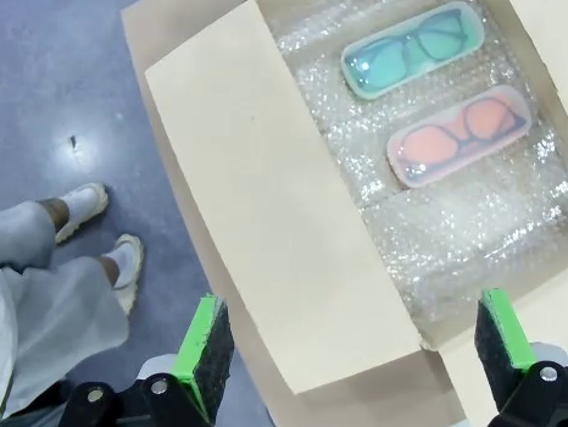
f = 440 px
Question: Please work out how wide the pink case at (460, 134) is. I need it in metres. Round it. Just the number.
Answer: 0.06

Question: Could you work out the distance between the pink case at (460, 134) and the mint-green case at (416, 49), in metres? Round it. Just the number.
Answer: 0.10

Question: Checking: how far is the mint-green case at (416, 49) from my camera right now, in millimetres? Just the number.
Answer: 457

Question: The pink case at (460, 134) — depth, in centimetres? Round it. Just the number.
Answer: 47

